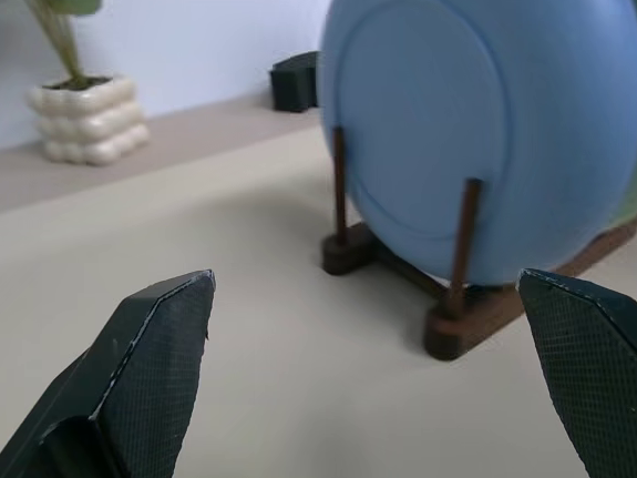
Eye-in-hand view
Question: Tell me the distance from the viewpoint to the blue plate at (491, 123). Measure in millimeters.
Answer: It's roughly 172 mm from the lens.

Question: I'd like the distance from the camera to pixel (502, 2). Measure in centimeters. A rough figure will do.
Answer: Depth: 15 cm.

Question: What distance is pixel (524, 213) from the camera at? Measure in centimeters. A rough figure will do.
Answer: Its depth is about 18 cm.

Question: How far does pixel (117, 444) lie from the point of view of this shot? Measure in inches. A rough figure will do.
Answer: Maybe 2 in.

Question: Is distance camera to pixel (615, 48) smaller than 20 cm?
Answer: yes

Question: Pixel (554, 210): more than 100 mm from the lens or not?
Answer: yes

